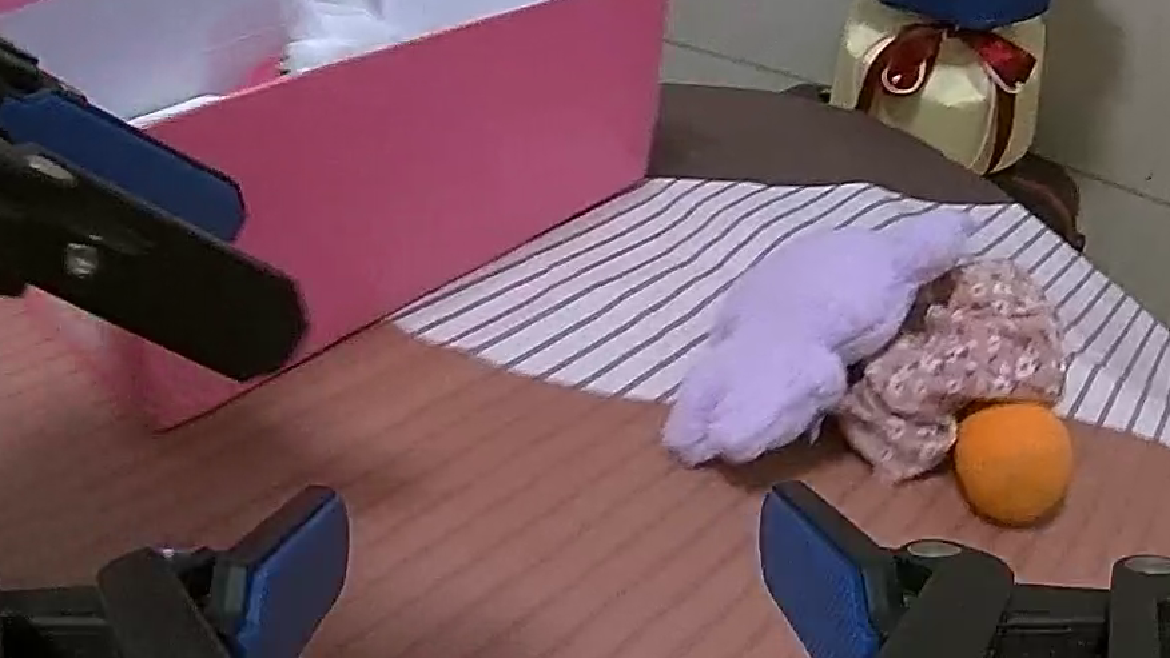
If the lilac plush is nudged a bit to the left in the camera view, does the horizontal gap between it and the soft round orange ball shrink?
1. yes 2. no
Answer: 2
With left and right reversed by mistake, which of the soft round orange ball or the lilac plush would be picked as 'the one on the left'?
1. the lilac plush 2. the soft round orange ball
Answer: 2
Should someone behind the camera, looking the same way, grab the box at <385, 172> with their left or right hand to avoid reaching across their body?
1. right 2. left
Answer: 2
